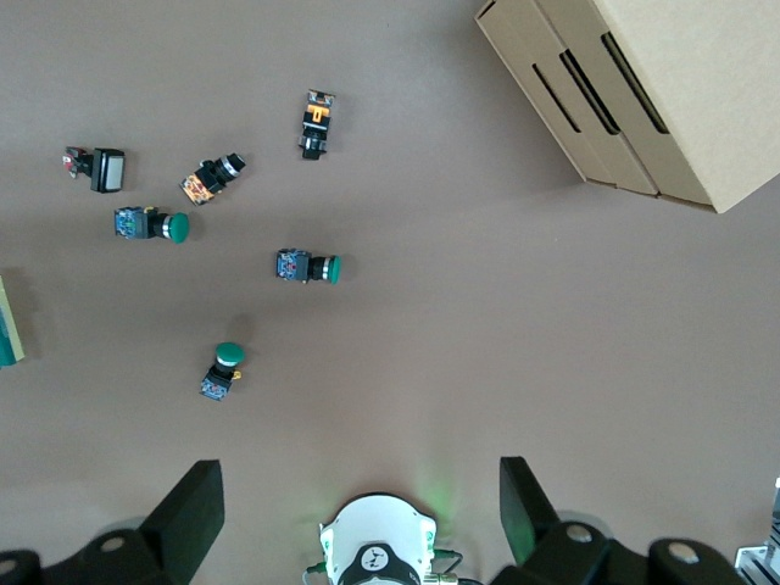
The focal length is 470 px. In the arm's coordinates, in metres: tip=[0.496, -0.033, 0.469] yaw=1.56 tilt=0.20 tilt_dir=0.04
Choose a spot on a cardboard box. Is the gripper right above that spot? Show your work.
Cardboard box: pixel (656, 92)
Spot straight below the gripper: (375, 226)
Offset right in the picture: about 0.208 m
Offset up in the picture: about 0.138 m
Picture right, in the arm's axes = (cos(yaw), sin(yaw)) = (cos(1.56), sin(1.56)) = (0.011, 1.000)
Picture up, in the arm's axes = (-sin(yaw), cos(yaw)) = (-1.000, 0.011)
Move = offset right * picture right + offset up * picture up = 0.208 * (0.011, 1.000) + 0.138 * (-1.000, 0.011) = (-0.136, 0.210) m
Goal = tip + move = (0.496, -0.033) + (-0.136, 0.210) = (0.360, 0.177) m
Length of the move = sqrt((-0.136)^2 + 0.210^2) = 0.250 m
Lined up (within 0.02 m)? 0.250 >= 0.02, so no
